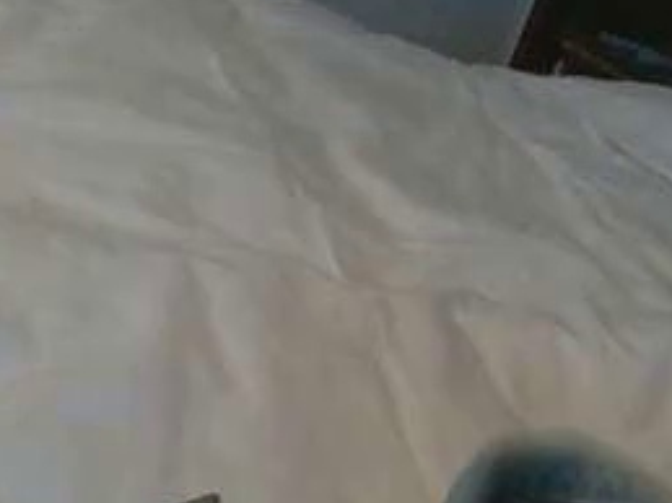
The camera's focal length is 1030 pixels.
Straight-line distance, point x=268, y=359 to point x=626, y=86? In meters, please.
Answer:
Around 1.181 m
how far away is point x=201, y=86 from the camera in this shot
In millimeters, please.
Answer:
Around 815 mm
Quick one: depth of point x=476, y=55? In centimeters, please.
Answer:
Around 366.7 cm
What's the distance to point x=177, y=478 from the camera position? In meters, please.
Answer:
Around 0.375 m
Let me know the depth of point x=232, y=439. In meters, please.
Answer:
Around 0.405 m
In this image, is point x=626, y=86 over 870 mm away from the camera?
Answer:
Yes
